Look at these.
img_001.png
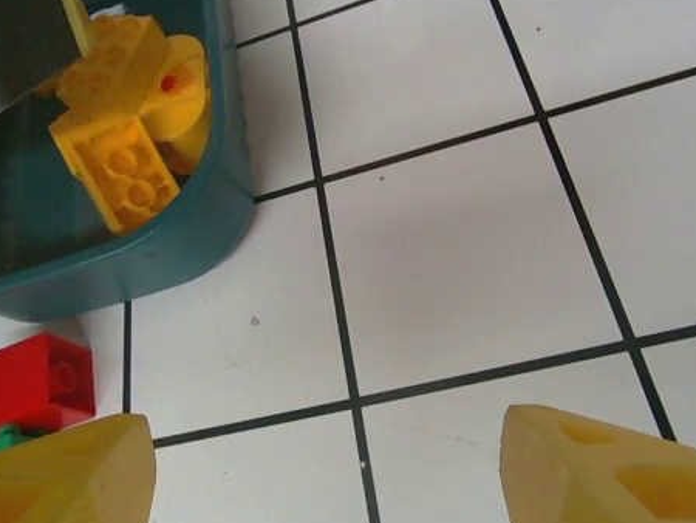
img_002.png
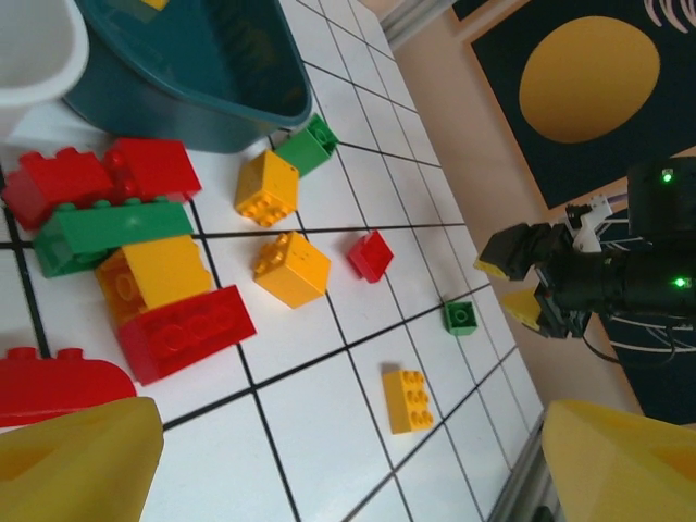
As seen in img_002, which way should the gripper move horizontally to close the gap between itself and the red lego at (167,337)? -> left
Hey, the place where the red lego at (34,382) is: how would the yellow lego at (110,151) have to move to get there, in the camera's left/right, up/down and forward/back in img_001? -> 1.9 centimeters to the left, then 9.7 centimeters down, then 3.6 centimeters back
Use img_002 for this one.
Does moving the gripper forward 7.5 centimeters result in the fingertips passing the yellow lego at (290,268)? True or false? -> false
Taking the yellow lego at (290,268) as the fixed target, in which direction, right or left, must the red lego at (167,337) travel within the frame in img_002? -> right
